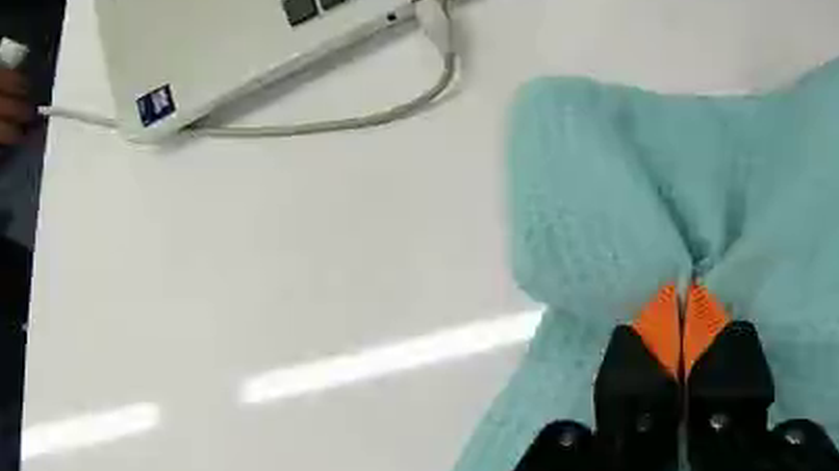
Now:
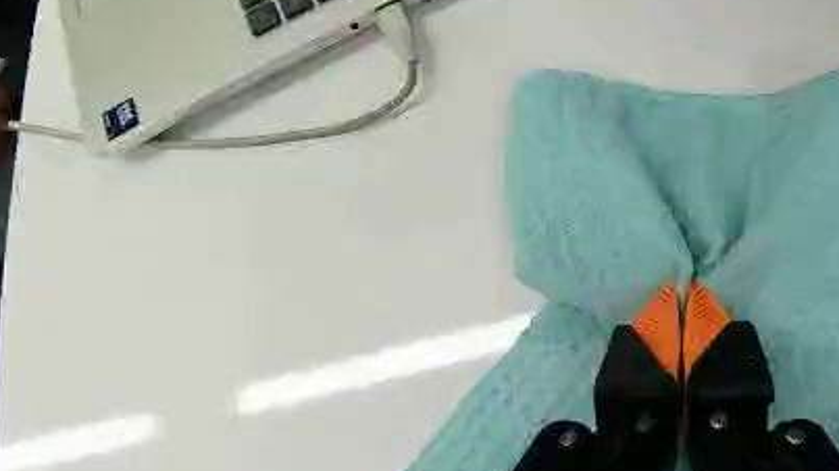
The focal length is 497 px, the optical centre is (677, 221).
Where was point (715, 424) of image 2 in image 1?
on the gripper
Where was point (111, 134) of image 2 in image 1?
[146, 121]
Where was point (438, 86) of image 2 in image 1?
[473, 78]
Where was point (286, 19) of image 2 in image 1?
[323, 9]
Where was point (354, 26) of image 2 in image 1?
[391, 17]
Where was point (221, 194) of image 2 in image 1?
[258, 182]
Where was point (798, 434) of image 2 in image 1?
on the gripper
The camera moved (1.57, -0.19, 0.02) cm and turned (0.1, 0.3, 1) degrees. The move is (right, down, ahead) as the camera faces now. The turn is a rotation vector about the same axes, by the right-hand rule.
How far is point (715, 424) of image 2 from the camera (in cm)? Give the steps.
Same point in image 1: it moves with the camera, so can't triangulate
Depth by eye ≈ 12.7 cm
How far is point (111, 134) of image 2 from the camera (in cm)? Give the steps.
Same point in image 1: (146, 121)
Lens distortion: too large to triangulate
Depth by eye ≈ 23.8 cm
